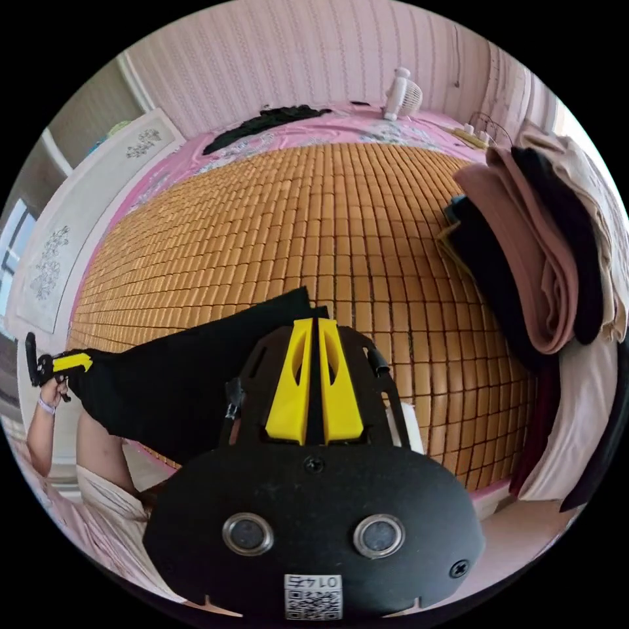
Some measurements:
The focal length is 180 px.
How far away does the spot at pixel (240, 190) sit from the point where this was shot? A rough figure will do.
40 centimetres.
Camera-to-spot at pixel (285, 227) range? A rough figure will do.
32 centimetres.
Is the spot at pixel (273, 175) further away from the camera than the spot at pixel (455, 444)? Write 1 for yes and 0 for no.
1
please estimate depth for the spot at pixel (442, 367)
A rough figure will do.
21 centimetres.
